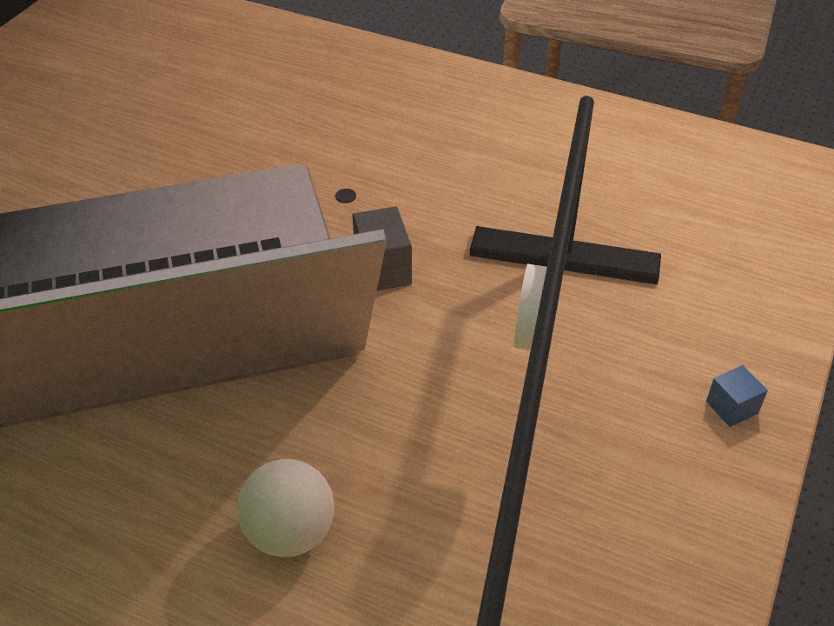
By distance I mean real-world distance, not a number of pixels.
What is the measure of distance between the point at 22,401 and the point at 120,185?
0.967ft

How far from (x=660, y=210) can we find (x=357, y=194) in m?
0.276

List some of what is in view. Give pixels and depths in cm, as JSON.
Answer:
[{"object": "cube", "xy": [736, 396], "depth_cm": 73.5}, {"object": "coin", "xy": [345, 196], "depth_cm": 92.8}]

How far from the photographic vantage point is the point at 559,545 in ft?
2.239

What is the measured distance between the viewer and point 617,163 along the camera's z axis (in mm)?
964

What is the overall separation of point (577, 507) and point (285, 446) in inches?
8.39

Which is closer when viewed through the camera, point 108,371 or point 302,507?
point 302,507

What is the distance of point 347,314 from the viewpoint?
0.701 metres

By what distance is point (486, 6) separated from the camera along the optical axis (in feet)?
8.551

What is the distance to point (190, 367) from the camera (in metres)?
0.728

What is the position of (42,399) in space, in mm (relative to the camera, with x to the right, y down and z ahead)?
(-264, 61, 715)

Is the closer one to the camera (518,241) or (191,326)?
(191,326)

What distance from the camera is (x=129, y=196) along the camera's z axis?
0.913 metres

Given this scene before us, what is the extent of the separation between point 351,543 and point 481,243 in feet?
0.986

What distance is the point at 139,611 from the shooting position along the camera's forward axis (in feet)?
2.132

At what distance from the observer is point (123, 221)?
890 millimetres

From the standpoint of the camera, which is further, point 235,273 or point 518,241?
point 518,241

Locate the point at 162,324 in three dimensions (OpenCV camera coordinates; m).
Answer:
(-0.158, 0.007, 0.632)
